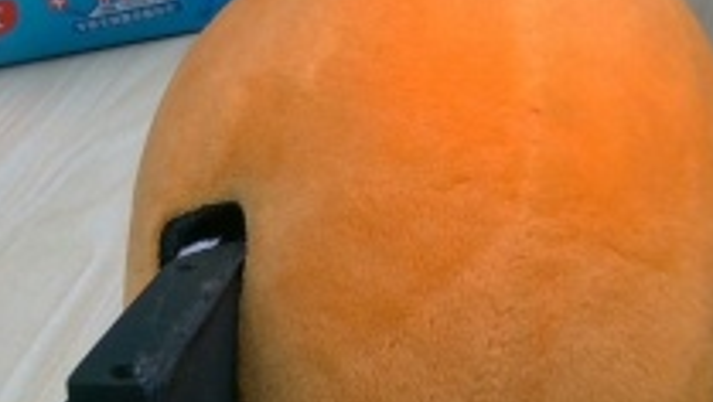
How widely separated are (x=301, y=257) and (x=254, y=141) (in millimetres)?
17

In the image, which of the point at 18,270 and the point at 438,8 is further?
the point at 18,270

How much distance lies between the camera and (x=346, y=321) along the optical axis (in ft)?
0.24

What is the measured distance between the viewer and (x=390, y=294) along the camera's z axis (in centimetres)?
7.2

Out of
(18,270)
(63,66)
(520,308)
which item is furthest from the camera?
(63,66)

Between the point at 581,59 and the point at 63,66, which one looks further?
the point at 63,66

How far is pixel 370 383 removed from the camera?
70 millimetres

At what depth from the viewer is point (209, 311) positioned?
7.5cm

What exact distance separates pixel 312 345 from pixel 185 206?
0.094 feet

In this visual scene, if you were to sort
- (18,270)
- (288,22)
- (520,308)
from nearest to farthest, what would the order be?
(520,308)
(288,22)
(18,270)

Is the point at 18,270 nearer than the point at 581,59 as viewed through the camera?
No

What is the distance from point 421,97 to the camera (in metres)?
0.08

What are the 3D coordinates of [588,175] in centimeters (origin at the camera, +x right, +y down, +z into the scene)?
(2.4, -0.3, 7.4)

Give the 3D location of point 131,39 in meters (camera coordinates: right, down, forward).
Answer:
(-0.083, -0.060, 0.286)

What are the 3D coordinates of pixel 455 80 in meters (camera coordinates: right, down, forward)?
(0.011, -0.013, 0.078)

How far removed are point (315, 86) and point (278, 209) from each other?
1.4cm

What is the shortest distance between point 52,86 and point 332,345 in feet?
0.78

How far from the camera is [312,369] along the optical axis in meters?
0.07

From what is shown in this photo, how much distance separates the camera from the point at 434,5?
0.273ft

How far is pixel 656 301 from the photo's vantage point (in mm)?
72

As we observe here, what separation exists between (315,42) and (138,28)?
21.5 centimetres

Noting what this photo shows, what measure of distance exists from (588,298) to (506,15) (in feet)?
0.11

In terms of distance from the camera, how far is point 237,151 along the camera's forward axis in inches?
3.47
